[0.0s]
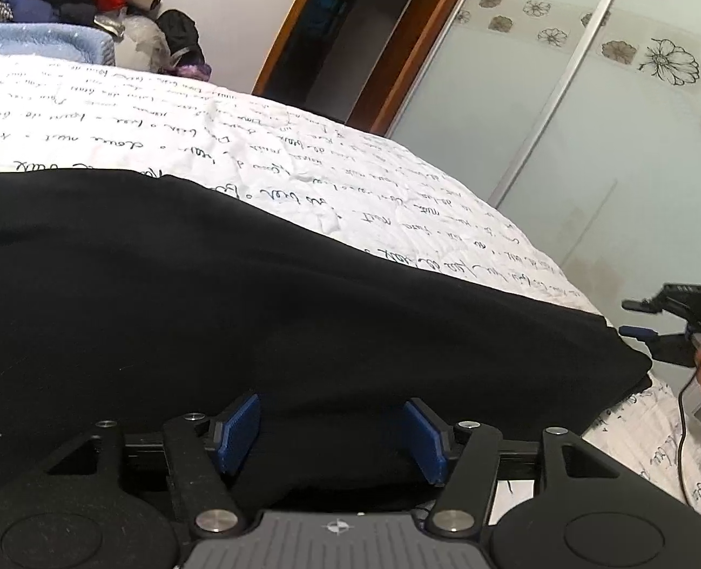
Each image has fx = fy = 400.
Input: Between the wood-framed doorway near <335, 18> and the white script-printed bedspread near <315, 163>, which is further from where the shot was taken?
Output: The wood-framed doorway
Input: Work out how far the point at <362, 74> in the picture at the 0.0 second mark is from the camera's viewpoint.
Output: 322 cm
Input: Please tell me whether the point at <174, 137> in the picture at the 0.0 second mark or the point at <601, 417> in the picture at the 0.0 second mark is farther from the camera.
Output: The point at <174, 137> in the picture at the 0.0 second mark
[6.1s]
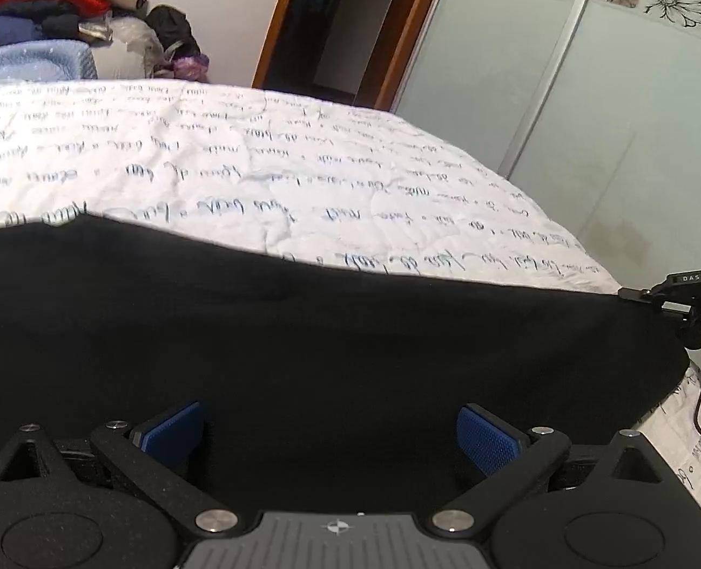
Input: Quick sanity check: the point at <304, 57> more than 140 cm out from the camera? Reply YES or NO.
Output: YES
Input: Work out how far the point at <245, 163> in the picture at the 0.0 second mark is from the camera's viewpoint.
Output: 35 cm
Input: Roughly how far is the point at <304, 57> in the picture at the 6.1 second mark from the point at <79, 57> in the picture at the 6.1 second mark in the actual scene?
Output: 276 cm
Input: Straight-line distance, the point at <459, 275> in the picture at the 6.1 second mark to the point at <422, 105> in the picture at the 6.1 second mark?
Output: 122 cm
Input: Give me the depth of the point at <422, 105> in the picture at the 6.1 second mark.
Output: 134 cm
